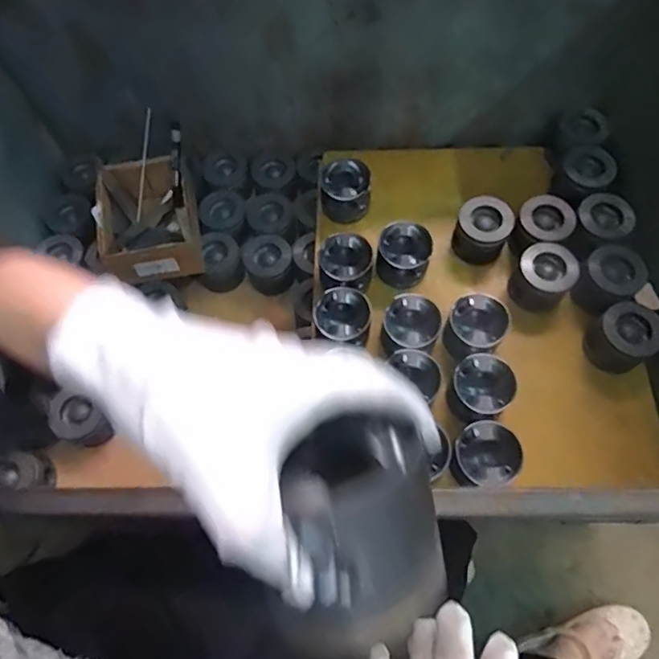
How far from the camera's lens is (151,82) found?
89.0 centimetres

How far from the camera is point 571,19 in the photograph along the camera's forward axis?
2.599 feet

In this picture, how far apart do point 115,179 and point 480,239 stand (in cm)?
64.8

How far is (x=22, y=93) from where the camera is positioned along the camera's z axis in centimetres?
84.3

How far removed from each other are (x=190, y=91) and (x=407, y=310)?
555 millimetres

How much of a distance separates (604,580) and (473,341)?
1.800ft

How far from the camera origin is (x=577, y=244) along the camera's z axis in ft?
2.737

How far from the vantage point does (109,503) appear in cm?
39.9

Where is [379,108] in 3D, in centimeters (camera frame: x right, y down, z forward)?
(9.1, -40.2, 93.1)

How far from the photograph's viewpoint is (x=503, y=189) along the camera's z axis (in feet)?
3.258

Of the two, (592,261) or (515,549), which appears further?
(515,549)

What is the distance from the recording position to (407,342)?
0.778 metres

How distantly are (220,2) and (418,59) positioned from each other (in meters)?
0.328

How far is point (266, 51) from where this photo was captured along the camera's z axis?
0.866 meters

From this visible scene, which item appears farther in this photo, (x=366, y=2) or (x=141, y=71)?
(x=141, y=71)

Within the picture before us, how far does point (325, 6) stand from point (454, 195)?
0.404 m

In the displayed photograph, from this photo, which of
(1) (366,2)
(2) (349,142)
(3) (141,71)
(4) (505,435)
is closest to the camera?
(4) (505,435)

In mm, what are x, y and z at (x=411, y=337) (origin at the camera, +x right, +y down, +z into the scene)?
(124, 13, 776)

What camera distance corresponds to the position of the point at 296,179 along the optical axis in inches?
40.86

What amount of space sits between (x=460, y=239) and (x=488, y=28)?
324 mm

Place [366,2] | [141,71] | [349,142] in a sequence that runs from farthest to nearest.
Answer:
[349,142], [141,71], [366,2]

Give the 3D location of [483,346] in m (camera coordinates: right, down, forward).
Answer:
(0.231, 0.026, 0.770)

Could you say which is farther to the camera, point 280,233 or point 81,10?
point 280,233
